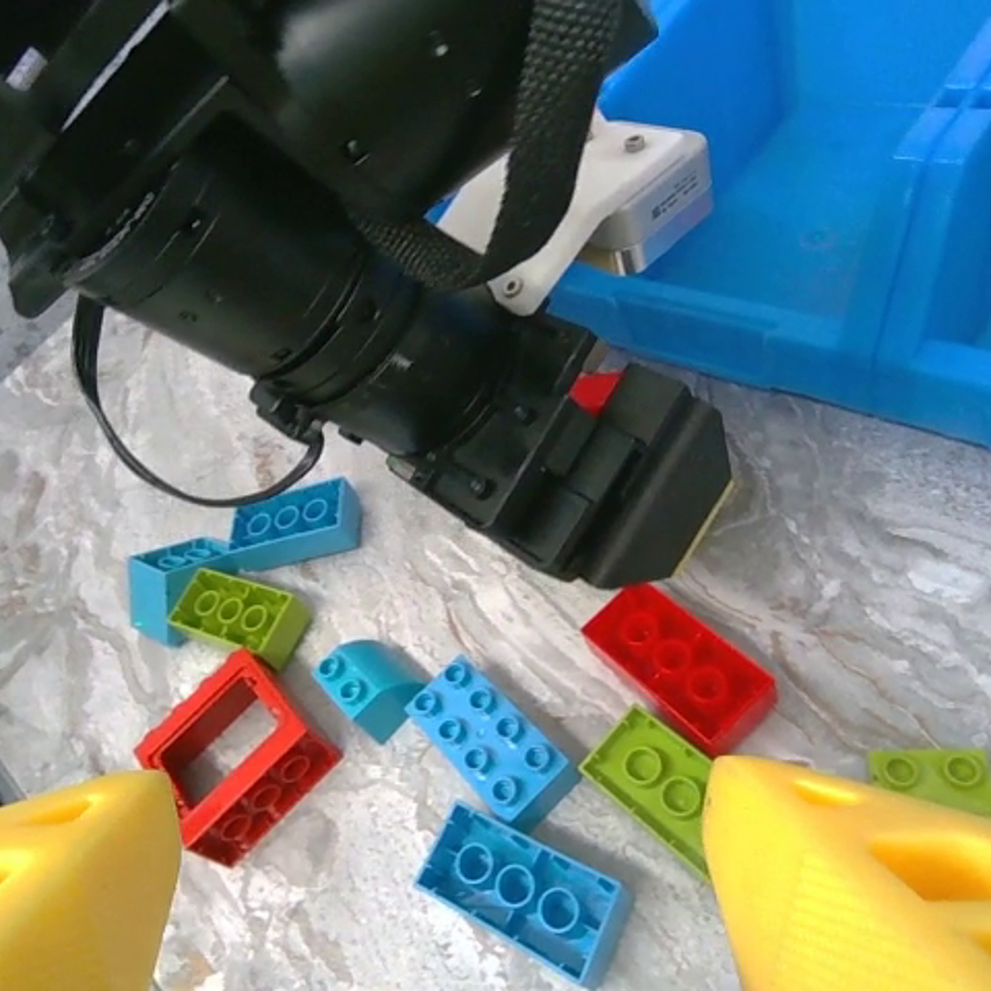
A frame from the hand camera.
Query: If the red lego seen at [224, 824] is struck on the side facing toward the light blue brick seen at [502, 878], which way does it get knocked from the camera's view, left or right?
A) left
B) right
Result: A
Query: If the red lego seen at [224, 824] were knocked directly away from the light blue brick seen at [502, 878], would it slide toward the left or right edge of the picture?
A) right
B) left
Result: B
